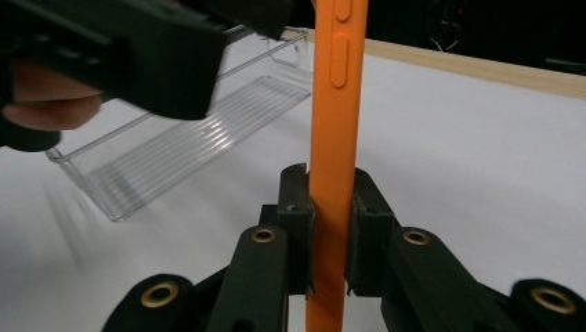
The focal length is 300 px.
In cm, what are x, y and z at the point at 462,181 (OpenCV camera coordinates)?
(13.1, 1.2, 23.1)

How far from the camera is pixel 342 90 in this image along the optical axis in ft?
0.232

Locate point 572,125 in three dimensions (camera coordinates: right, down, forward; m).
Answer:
(0.242, -0.035, 0.258)

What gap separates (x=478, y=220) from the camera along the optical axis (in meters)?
0.204

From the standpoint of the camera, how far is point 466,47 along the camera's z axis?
1.464 metres

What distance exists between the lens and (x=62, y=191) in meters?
0.296

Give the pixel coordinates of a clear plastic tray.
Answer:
[172,148]

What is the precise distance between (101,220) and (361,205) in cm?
26.0

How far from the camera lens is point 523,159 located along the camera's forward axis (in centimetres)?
23.8

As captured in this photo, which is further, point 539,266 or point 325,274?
point 539,266

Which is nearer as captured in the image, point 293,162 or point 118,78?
point 118,78

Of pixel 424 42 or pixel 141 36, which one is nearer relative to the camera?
pixel 141 36

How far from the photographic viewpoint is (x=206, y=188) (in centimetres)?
26.8

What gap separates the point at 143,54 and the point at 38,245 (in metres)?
0.275

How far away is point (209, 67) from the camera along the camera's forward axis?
0.064 metres

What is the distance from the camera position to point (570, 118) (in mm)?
265

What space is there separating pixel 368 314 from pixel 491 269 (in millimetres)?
80

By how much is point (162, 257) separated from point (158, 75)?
193mm

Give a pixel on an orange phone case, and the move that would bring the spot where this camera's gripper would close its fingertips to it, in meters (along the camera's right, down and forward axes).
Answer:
[337, 130], offset (0.002, -0.015, -0.038)
